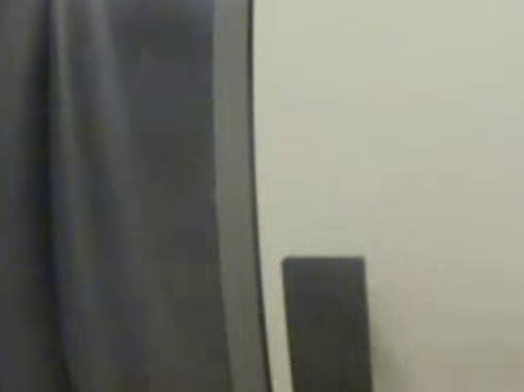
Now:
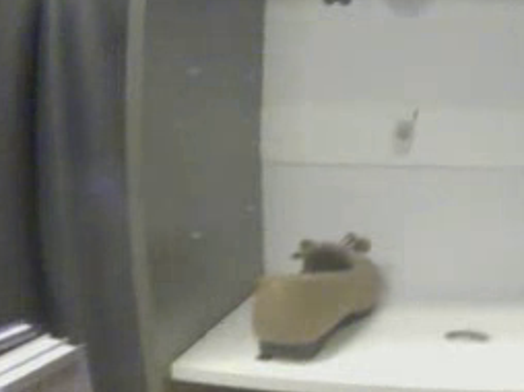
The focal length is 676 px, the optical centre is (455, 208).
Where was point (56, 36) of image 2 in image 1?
[69, 85]
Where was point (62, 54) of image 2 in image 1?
[78, 109]
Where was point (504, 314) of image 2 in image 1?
out of view
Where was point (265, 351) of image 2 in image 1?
out of view
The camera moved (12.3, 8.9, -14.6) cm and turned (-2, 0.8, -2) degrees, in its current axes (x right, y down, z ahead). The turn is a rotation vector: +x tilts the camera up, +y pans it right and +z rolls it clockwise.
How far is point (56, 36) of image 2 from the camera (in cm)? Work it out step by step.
Same point in image 1: (69, 85)
Lens distortion: too large to triangulate
Depth ~ 98.0 cm
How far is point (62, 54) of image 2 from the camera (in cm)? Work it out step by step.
Same point in image 1: (78, 109)
Lens distortion: too large to triangulate
Depth ~ 99.0 cm
